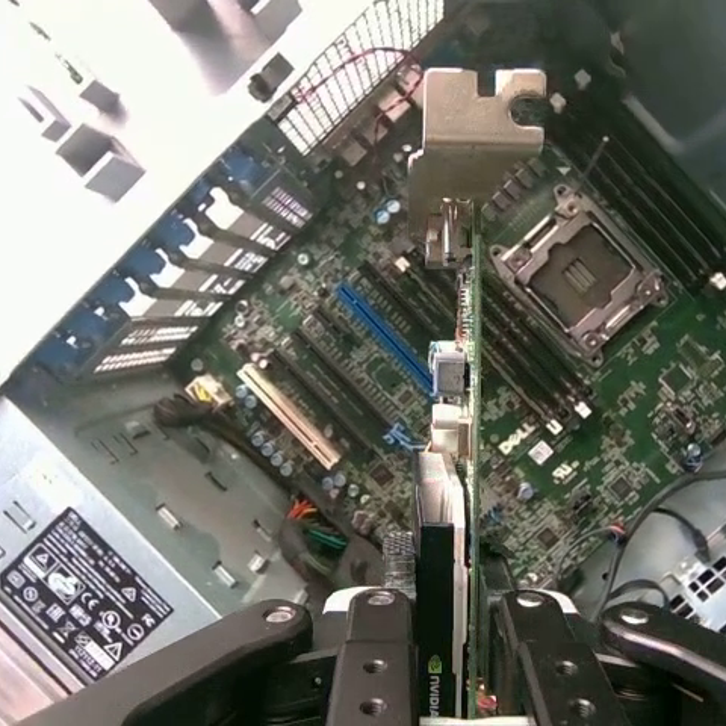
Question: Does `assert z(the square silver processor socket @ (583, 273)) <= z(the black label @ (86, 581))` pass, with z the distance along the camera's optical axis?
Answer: No

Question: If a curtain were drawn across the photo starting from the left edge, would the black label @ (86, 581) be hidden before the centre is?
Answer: Yes

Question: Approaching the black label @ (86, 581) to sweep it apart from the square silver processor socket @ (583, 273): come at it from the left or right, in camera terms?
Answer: Right

